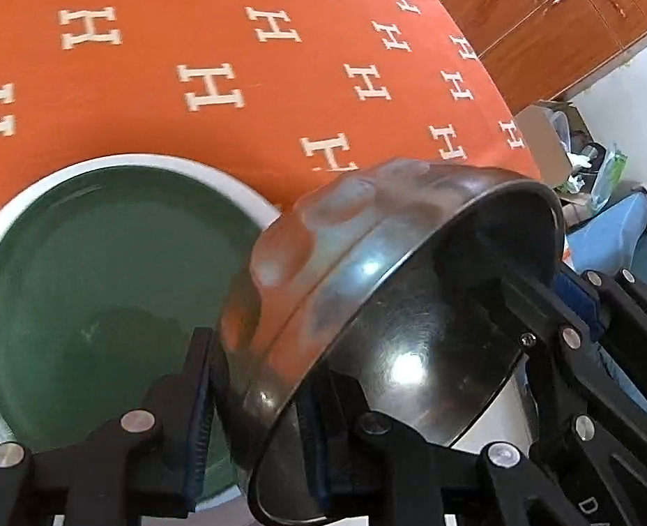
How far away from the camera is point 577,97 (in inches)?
69.14

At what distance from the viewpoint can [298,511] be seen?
0.348 ft

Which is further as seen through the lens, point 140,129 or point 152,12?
point 152,12

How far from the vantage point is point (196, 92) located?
0.958 feet

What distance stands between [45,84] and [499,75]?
6.288ft

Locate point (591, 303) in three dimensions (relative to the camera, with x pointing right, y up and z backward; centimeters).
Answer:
(9.1, -1.5, -12.3)

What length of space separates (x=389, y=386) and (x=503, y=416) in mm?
1503

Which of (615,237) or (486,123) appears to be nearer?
(486,123)

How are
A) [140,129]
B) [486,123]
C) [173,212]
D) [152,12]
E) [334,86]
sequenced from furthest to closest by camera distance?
[486,123] → [334,86] → [152,12] → [140,129] → [173,212]

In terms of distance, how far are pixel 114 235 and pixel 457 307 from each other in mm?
159

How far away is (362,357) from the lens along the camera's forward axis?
0.471ft

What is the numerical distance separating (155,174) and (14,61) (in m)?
0.154

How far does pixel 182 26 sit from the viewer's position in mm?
304

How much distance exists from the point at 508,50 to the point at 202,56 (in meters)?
1.784

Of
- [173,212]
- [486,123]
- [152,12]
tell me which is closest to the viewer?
[173,212]

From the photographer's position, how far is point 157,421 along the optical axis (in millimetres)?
76

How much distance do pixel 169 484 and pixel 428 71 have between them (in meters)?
0.523

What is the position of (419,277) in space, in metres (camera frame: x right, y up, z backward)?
(0.032, -0.005, -0.140)

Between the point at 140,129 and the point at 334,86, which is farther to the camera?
the point at 334,86

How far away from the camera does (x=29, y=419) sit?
0.146m

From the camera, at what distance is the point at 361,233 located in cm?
8.4

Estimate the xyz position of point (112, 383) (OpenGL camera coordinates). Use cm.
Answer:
(-9.5, -5.8, -17.6)

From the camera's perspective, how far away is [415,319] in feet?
0.477
